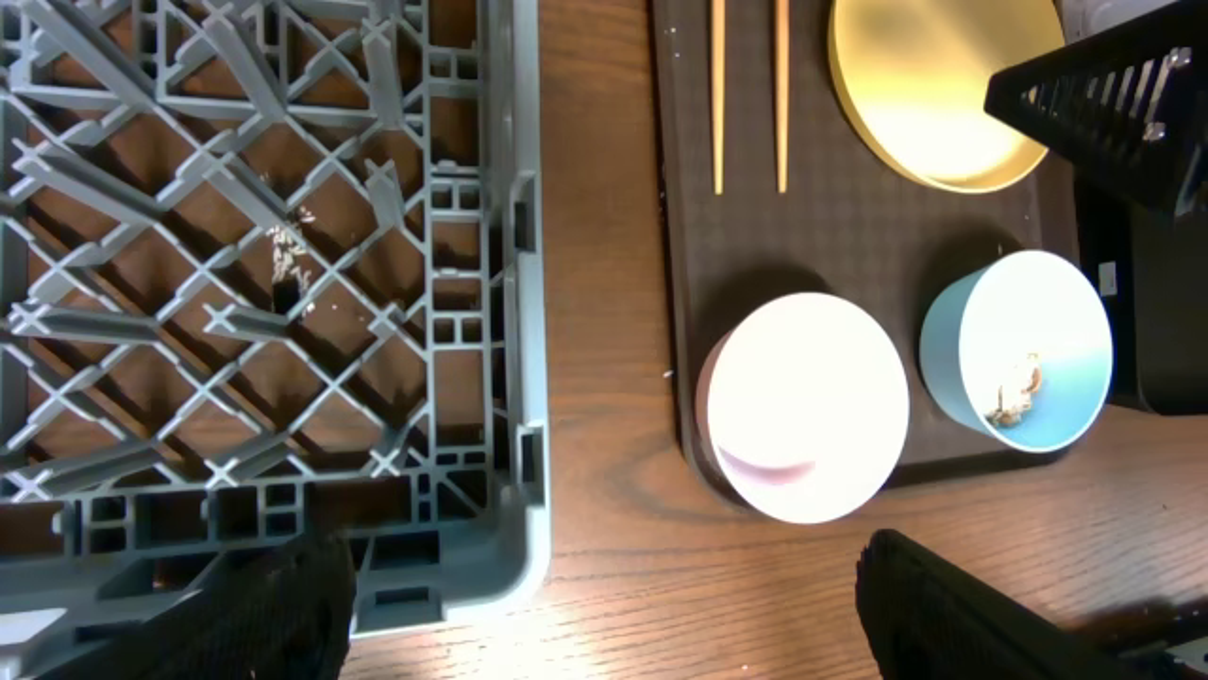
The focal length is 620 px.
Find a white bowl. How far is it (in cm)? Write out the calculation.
Location: (803, 393)
Edge pixels: (724, 471), (891, 345)
Apparent size = sqrt((891 - 724)**2 + (471 - 345)**2) = 209 px
True size ~ 11.4 cm
Depth = focal length * true size / apparent size = 620 * 11.4 / 209 = 33.8 cm
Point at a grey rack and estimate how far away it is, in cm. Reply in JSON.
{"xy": [136, 516], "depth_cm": 26.3}
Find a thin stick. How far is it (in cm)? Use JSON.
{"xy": [720, 95], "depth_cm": 35.7}
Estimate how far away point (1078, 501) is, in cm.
42.7
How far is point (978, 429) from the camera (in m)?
0.377
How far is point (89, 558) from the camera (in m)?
0.253
